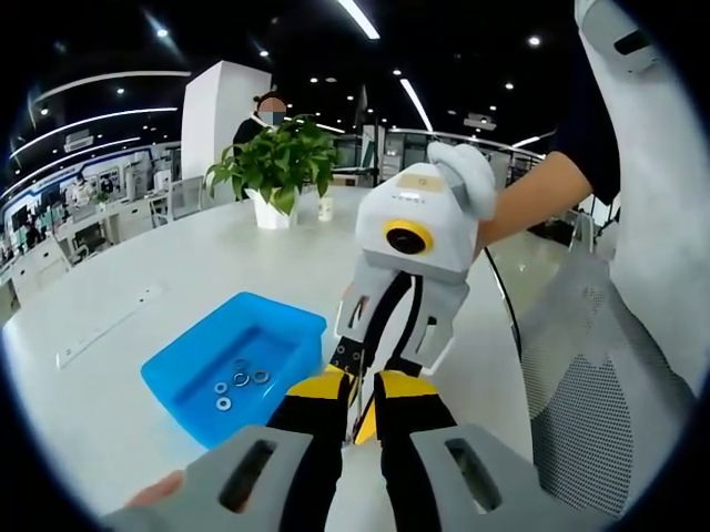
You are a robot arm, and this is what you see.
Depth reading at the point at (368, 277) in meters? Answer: 0.174
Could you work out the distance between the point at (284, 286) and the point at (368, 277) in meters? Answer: 0.253
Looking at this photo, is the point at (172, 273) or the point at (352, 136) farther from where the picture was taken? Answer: point at (352, 136)
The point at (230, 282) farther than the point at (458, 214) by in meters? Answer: 0.268
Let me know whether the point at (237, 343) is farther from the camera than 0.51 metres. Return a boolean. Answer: False
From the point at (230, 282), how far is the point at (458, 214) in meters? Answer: 0.399
